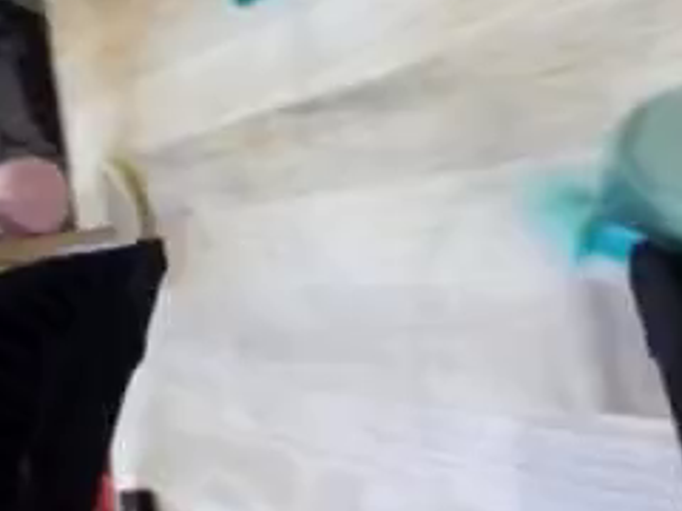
how much deeper in the frame is the spot at column 467, row 44 than the spot at column 629, row 63
I need it in millimeters. By about 66 millimeters.
Relative to the spot at column 655, row 134, how far back does the spot at column 331, row 112 sit in millimeters? Looks like 247 millimeters.
If you measured from the camera, would the spot at column 518, row 339 or the spot at column 359, row 140 be closer? The spot at column 518, row 339 is closest.
I want to know how far the spot at column 294, row 214 is from the camera. I need it in millimeters. 531 millimeters, roughly.
